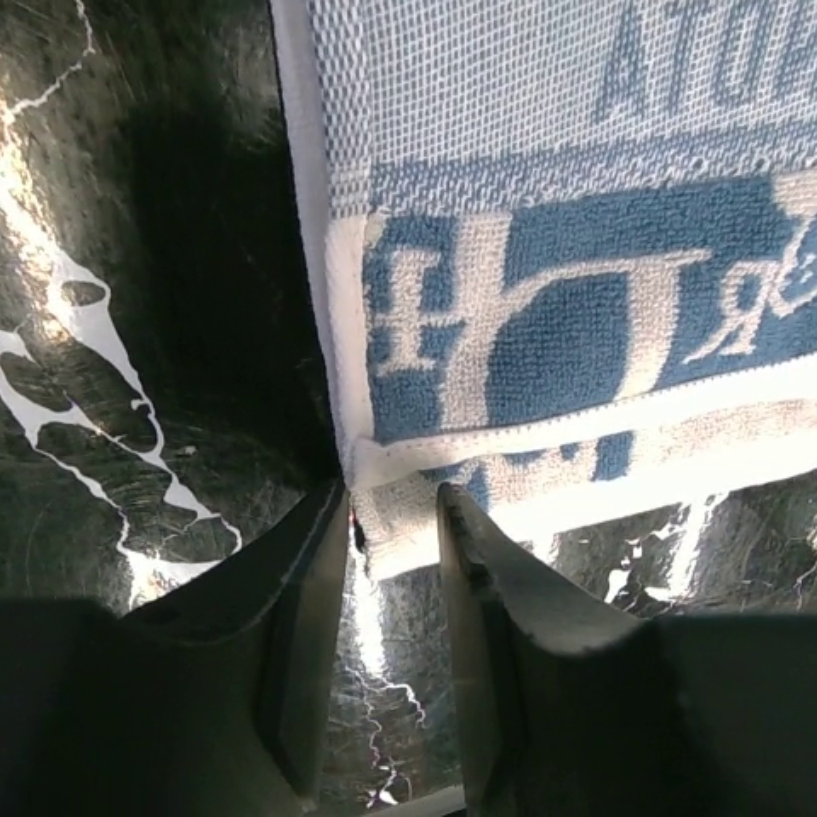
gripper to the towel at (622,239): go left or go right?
right
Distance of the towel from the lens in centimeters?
13.0
